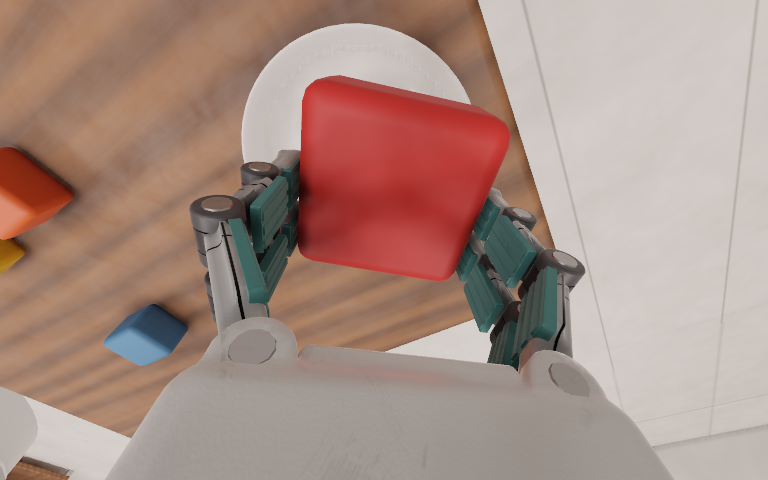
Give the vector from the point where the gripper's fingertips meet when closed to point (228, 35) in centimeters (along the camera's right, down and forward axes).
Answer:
(-11.9, -14.3, 6.1)

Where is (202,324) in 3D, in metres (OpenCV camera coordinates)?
(-0.255, 0.119, 0.390)

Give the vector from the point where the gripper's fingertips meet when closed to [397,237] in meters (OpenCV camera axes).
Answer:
(0.005, 0.010, -0.010)

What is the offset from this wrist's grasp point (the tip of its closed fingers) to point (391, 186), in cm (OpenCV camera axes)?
(0.2, -1.3, -2.5)

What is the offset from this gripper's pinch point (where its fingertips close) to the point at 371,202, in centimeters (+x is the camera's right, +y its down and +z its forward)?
(-0.7, -0.6, -2.1)

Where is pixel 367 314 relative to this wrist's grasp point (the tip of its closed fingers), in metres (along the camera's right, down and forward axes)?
(-0.024, 0.113, 0.231)

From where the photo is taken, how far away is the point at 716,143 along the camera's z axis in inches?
41.61

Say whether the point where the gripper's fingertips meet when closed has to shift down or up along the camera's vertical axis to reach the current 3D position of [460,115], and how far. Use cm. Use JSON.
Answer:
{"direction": "up", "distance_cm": 3.9}

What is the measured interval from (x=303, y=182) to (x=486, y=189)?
8.3 centimetres

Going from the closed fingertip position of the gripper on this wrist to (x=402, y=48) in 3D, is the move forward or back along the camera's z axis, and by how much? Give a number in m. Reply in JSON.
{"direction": "forward", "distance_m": 0.033}

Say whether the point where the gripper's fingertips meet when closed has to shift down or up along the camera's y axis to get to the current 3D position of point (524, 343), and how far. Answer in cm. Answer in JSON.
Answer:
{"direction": "down", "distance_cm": 3.9}

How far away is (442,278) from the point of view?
0.153m

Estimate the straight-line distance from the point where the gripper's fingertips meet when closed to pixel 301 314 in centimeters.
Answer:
28.1

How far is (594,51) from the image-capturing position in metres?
0.896

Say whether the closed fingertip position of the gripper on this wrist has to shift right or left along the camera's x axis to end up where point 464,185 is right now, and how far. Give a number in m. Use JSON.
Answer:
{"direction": "right", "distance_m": 0.034}

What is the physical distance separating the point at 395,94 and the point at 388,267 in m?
0.082

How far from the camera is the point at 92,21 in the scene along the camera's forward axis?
205 mm

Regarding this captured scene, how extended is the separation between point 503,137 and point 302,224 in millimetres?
98

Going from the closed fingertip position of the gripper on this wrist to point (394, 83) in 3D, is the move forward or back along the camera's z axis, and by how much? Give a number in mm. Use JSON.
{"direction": "forward", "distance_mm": 67}

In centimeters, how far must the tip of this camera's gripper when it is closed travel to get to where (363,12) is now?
16.5
